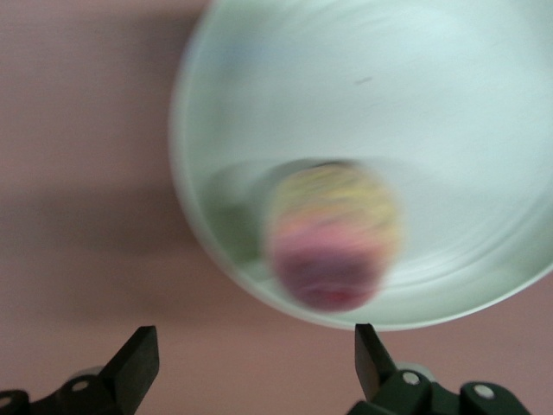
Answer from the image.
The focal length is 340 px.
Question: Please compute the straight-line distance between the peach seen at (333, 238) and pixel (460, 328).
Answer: ~15.7 centimetres

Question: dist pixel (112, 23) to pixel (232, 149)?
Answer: ~8.9 centimetres

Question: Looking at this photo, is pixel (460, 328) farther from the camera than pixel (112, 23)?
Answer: yes

